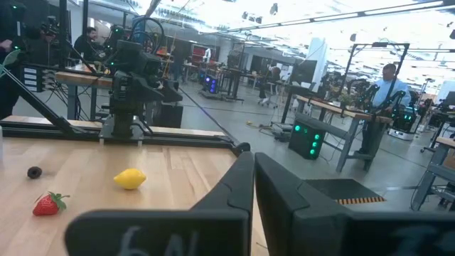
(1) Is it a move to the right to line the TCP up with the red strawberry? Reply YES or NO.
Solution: NO
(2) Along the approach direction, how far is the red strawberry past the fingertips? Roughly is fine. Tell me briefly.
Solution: 21cm along the approach axis.
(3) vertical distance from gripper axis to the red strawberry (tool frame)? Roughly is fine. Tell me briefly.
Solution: 19cm down.
